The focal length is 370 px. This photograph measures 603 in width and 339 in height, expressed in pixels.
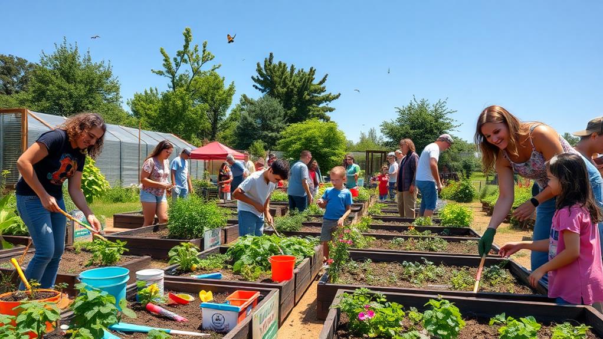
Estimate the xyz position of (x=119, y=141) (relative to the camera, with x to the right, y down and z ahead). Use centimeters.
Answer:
(-706, -108, 1449)

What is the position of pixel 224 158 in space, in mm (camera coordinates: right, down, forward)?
(-3199, -466, 15516)

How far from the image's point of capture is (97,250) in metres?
4.43

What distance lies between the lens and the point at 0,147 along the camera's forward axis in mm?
10500

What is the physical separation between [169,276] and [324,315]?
147 centimetres

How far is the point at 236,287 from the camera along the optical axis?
3.29 meters

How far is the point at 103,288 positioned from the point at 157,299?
1.71ft

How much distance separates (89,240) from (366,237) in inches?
158

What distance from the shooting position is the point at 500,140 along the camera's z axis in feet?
8.98

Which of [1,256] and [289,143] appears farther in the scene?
[289,143]

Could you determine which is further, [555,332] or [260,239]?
[260,239]

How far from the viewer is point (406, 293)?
9.93ft

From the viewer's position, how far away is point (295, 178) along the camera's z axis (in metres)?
7.98

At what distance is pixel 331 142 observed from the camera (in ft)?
80.4

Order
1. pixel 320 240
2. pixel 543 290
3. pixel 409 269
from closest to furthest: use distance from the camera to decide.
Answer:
pixel 543 290 → pixel 409 269 → pixel 320 240

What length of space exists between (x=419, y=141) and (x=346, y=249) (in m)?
22.1

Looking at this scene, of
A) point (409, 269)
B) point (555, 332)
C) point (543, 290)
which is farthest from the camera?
point (409, 269)

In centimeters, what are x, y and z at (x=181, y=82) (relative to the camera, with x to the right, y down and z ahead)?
(-1077, -778, 3350)

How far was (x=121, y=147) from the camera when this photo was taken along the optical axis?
14.6 meters

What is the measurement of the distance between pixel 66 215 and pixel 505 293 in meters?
3.55

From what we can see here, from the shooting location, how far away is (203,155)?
15.4 m

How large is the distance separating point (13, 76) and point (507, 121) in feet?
193

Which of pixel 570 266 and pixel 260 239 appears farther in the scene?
pixel 260 239
